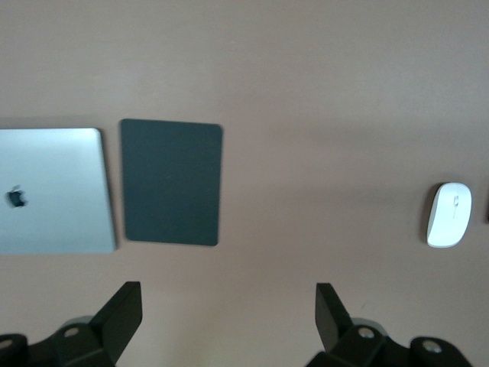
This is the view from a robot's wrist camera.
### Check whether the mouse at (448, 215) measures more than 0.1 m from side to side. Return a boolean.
false

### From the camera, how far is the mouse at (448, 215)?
47.6 cm

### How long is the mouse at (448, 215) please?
11.3 cm

